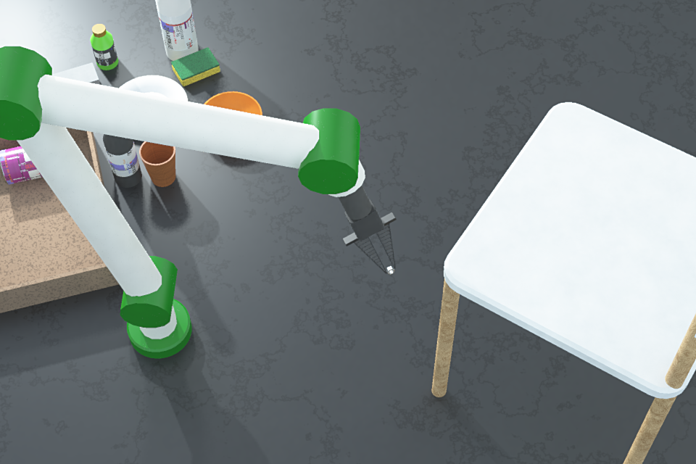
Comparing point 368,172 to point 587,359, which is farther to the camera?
point 368,172

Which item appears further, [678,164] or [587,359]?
[678,164]

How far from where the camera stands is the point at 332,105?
266.7 cm

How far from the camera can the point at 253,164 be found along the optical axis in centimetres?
257.8

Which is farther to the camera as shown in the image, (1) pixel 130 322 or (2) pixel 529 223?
(1) pixel 130 322

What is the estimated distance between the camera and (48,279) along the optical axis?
2332 mm

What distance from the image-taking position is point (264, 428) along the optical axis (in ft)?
7.328

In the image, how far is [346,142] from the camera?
1.863m

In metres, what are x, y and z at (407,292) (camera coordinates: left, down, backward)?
(-0.120, 0.123, -2.396)

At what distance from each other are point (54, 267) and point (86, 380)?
27.5cm

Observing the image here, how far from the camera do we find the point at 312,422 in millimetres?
2240

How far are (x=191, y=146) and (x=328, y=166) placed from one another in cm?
21.5

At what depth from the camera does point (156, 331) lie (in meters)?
2.277

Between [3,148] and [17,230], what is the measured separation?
0.675 feet

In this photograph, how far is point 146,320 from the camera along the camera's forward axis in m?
2.207

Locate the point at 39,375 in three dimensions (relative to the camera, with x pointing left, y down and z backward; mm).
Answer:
(601, 281, -2299)

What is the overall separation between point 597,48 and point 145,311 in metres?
1.256
